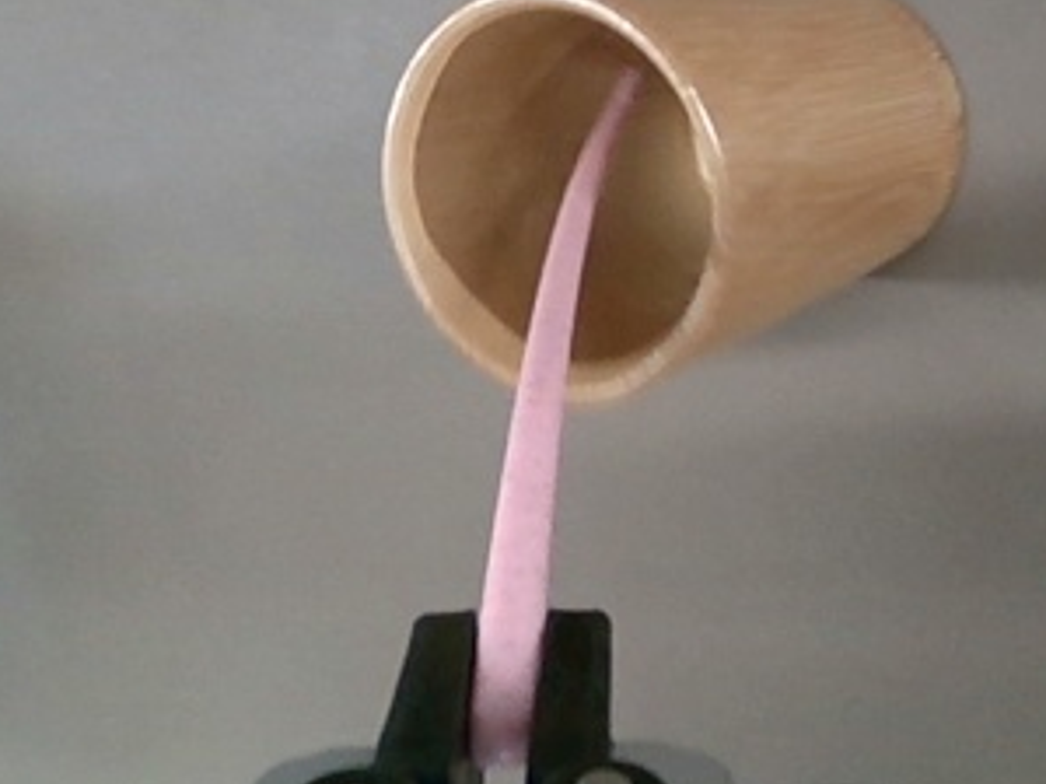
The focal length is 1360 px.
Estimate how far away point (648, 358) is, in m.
0.26
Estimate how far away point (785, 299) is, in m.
0.29
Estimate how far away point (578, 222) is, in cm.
25.2
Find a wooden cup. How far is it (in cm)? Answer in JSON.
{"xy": [788, 152], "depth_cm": 26.7}
